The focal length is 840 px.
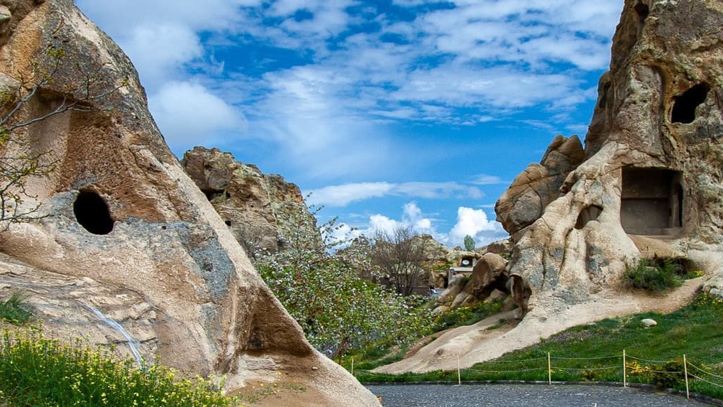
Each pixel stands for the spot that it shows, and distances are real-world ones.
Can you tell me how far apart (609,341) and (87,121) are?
716 inches

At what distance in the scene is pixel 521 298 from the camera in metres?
29.6

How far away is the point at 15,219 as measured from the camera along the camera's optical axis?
453 cm

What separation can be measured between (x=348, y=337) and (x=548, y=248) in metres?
10.1

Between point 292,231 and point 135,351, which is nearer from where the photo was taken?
point 135,351

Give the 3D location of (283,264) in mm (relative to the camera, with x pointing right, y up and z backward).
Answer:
(-1992, -1601, -22023)

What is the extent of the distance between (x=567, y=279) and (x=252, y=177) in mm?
17388

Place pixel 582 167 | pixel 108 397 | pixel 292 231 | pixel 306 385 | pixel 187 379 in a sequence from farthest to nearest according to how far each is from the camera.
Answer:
pixel 582 167, pixel 292 231, pixel 306 385, pixel 187 379, pixel 108 397

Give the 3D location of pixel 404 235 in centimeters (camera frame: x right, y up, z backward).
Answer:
(314, -234, -6057)

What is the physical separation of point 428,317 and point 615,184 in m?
8.82

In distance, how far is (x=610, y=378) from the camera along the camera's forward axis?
2067 centimetres

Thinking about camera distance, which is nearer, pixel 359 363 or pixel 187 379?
pixel 187 379

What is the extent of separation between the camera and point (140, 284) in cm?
1130

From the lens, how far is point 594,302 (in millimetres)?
28115

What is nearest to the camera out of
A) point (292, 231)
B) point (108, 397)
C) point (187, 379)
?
point (108, 397)

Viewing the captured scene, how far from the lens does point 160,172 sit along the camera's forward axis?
12012mm

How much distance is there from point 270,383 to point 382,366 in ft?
62.2

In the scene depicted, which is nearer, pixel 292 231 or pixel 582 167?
pixel 292 231

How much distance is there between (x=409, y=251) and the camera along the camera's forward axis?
189 ft

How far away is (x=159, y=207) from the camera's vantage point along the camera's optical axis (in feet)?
39.1

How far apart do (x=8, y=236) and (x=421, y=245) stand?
166 feet

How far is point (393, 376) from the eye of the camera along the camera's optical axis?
2635 cm

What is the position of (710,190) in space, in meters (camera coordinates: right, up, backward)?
(13.55, 0.49, -31.55)
